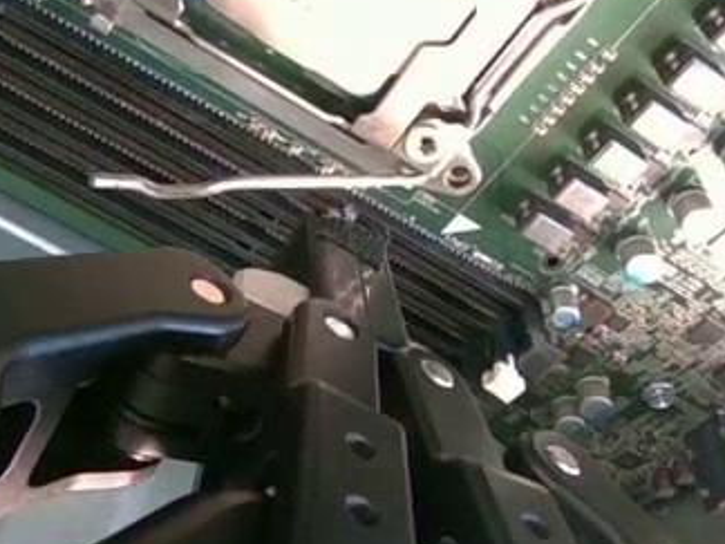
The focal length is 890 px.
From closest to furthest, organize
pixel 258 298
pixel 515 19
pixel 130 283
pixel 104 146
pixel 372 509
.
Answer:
1. pixel 372 509
2. pixel 130 283
3. pixel 258 298
4. pixel 515 19
5. pixel 104 146

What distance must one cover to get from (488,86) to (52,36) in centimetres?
8.6

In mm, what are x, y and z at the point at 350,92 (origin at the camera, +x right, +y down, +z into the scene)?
(-3, -35, 179)

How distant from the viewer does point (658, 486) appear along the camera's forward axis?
252 millimetres

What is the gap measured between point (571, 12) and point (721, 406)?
11.9 cm

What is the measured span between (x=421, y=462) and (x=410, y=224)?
0.329ft

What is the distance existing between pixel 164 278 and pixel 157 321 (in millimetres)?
10

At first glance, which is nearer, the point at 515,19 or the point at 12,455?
the point at 12,455

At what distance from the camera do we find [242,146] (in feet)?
0.622

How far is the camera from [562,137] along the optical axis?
0.620 feet

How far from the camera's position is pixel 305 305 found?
0.409 ft

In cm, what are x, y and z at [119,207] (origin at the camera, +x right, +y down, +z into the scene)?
(-5.6, -1.5, 19.9)

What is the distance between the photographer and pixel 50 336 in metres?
0.090

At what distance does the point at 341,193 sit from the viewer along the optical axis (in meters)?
0.197

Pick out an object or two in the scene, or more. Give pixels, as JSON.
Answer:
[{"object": "thin silver wire locking lever", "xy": [215, 184]}]

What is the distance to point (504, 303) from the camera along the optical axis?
0.693 ft

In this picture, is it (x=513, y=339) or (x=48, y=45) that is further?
(x=513, y=339)

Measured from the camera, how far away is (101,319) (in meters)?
0.097
